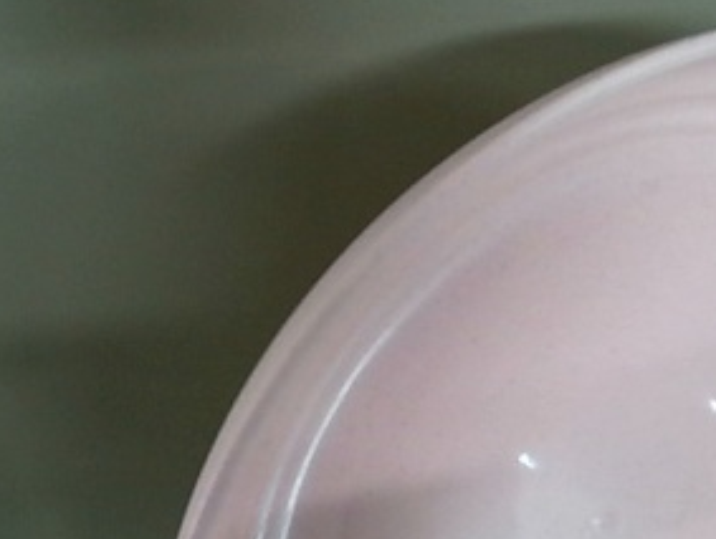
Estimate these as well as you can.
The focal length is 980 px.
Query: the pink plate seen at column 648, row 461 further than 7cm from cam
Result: yep
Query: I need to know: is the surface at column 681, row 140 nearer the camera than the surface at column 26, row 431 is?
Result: yep
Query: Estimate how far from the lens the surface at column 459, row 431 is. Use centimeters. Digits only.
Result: 16.4
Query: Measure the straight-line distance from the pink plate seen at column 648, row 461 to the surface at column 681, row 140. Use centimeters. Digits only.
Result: 6.2
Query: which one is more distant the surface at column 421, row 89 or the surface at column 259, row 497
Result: surface at column 421, row 89
